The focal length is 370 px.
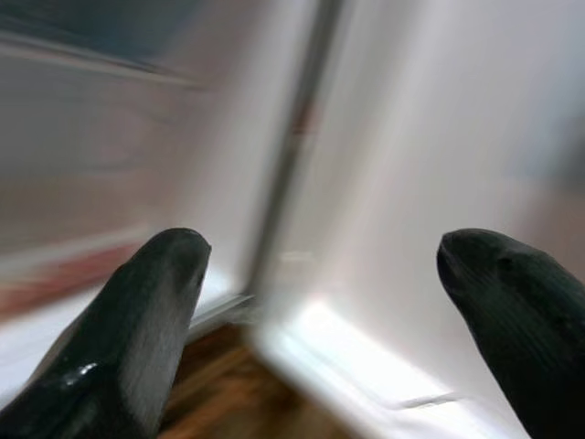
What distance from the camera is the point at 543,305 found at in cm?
6.5

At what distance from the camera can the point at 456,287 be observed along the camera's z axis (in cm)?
9.5

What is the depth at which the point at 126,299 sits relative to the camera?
0.205 feet

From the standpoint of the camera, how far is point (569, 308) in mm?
62

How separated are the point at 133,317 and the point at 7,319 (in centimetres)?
27.5

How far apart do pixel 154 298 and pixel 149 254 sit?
14 millimetres

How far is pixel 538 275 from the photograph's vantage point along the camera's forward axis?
0.068 m

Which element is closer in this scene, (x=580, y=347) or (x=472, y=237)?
(x=580, y=347)

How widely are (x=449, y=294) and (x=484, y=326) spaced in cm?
2.0

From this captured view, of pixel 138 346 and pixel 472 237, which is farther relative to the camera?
pixel 472 237

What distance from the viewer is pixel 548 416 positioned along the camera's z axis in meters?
0.068

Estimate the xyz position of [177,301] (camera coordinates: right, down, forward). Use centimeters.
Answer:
(-2.5, 1.9, 7.8)

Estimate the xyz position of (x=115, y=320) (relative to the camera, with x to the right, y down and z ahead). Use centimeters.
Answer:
(-2.9, 1.7, 5.9)

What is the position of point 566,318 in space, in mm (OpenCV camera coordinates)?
(46, 18, 61)

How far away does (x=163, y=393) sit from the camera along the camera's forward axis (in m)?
0.072

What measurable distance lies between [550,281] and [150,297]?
0.073 m

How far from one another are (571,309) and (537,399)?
0.021 meters

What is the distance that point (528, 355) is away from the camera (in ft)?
0.226

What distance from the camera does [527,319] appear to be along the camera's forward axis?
6.8cm

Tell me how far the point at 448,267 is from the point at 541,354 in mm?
34
